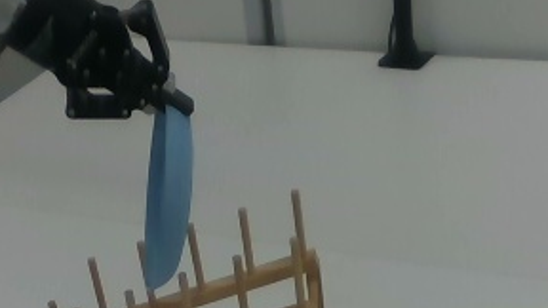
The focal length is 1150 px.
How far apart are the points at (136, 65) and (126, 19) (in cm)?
4.0
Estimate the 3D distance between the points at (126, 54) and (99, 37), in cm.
2.8
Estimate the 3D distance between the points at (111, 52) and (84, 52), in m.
0.03
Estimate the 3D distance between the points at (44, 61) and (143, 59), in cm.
9.4
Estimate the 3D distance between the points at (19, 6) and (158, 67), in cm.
13.2
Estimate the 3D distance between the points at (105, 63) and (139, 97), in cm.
4.5
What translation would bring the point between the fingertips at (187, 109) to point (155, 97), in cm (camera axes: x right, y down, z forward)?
-2.8, -0.7, -2.1
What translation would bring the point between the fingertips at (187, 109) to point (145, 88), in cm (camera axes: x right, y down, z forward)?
-3.7, -1.6, -1.8
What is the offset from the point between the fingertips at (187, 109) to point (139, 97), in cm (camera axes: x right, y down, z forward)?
-4.2, -0.6, -2.4
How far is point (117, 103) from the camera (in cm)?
104.0
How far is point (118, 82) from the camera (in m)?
1.02
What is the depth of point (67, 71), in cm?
101.6
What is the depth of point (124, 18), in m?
0.99
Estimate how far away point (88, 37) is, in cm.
99.6
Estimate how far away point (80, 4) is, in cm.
97.4
